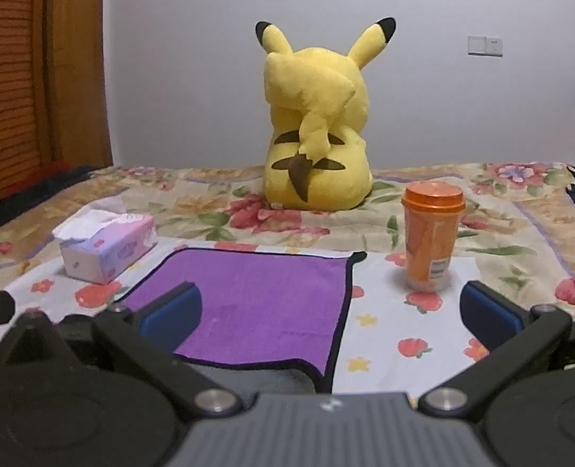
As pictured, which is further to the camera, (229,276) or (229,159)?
(229,159)

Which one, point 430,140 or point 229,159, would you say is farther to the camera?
point 229,159

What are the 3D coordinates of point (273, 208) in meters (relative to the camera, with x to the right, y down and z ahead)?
(-0.030, -0.055, 0.853)

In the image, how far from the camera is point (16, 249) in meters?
0.639

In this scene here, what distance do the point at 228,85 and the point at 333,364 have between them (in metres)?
1.672

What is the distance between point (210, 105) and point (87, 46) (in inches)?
30.28

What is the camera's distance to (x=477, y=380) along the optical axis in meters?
0.060

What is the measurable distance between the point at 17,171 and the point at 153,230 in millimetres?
586

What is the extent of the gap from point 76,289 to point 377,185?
733mm

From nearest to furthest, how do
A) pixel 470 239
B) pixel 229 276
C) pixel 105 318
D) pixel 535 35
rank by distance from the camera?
pixel 105 318
pixel 229 276
pixel 470 239
pixel 535 35

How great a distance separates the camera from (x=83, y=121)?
1767 millimetres

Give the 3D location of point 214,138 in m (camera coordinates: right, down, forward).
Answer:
(-0.370, -0.466, 1.902)

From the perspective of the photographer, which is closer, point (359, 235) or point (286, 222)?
point (359, 235)

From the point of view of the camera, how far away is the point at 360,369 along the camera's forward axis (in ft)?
1.192

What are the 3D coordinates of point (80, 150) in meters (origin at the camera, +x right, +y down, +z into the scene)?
(-1.074, -0.392, 1.786)

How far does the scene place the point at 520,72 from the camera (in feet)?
4.746

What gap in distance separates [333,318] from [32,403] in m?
0.411

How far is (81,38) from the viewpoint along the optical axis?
1638 millimetres

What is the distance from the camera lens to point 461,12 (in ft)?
4.640

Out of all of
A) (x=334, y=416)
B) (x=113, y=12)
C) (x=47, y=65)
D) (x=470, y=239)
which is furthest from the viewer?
(x=113, y=12)

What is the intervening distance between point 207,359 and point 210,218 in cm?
48.1

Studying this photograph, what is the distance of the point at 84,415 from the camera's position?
5.2cm

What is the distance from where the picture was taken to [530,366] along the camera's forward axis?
6.4 centimetres
